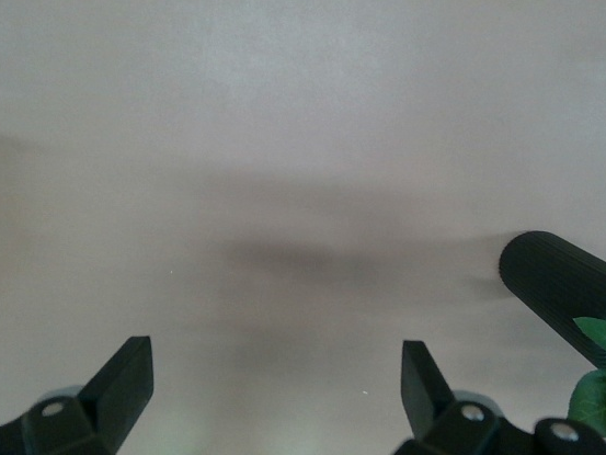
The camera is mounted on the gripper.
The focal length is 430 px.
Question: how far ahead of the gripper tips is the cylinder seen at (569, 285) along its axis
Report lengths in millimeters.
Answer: 266 millimeters

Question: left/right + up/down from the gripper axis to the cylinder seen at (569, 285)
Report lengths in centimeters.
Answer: right: 28.5 centimeters, down: 6.8 centimeters

